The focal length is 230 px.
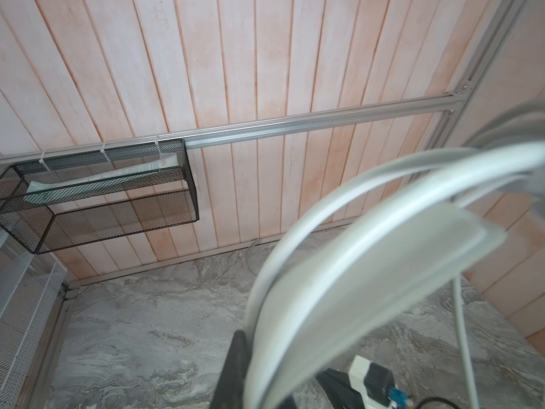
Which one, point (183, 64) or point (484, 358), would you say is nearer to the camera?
point (183, 64)

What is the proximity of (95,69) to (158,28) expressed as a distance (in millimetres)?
136

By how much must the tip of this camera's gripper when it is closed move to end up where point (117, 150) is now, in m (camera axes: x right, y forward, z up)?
(-0.306, 0.348, 0.156)

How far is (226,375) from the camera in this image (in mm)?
67

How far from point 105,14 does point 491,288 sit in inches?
43.07

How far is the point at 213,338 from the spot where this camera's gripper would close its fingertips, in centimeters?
54.8

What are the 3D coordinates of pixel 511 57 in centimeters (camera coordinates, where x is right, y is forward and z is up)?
(54.1, 59.2, 31.2)

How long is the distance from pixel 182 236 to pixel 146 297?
0.188m

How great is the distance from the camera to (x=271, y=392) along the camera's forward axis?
6.0cm

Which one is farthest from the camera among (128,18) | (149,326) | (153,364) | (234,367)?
(149,326)

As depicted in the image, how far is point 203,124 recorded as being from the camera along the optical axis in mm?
524

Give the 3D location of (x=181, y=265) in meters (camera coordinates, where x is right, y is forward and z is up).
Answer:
(-0.289, 0.692, -0.179)

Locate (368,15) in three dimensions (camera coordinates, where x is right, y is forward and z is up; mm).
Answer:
(193, 507, 364)

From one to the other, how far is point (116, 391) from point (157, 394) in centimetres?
9.4

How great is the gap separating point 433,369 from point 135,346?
2.290 feet

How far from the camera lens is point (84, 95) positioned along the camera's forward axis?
41.2 centimetres

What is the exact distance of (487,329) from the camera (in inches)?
24.31

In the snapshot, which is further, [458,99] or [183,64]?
[458,99]

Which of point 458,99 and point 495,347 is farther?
point 458,99

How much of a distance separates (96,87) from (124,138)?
0.100 m

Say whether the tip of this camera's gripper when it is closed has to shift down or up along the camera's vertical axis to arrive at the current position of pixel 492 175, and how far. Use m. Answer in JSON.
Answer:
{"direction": "up", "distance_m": 0.060}

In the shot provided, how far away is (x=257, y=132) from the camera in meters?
0.532

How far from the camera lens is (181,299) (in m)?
0.617

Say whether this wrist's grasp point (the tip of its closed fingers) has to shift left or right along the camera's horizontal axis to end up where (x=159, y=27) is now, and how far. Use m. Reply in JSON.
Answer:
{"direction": "left", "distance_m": 0.193}

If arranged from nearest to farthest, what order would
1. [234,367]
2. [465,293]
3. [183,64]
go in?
[234,367] → [183,64] → [465,293]

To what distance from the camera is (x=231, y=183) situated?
64.3 cm

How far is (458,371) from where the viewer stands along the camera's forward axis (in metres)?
0.546
